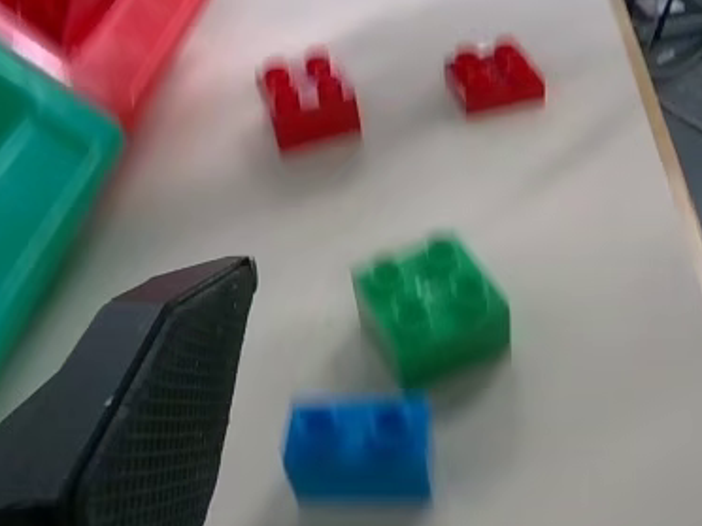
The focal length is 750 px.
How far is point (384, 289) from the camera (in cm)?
19.9
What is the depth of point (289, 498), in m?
0.179
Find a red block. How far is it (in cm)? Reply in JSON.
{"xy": [310, 104], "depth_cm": 27.6}
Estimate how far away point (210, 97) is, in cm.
31.3
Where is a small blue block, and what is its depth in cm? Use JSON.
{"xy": [351, 449], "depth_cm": 16.6}
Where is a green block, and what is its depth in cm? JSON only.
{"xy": [433, 308], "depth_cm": 19.6}
